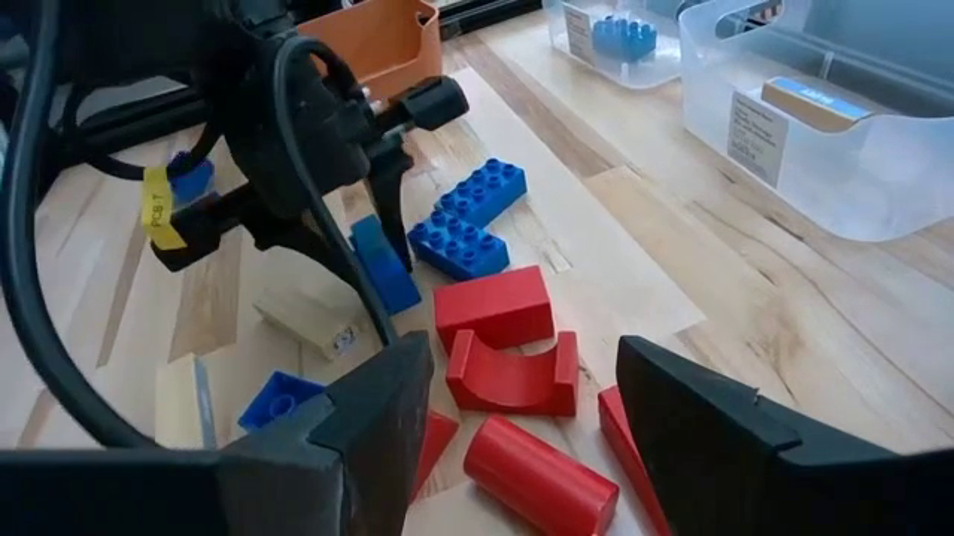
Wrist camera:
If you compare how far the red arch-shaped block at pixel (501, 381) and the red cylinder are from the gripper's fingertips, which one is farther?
The red arch-shaped block

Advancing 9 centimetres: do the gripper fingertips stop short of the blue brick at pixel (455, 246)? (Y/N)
Y

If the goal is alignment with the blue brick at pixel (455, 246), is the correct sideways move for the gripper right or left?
Left

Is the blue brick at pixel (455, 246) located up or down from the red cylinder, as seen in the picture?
Up

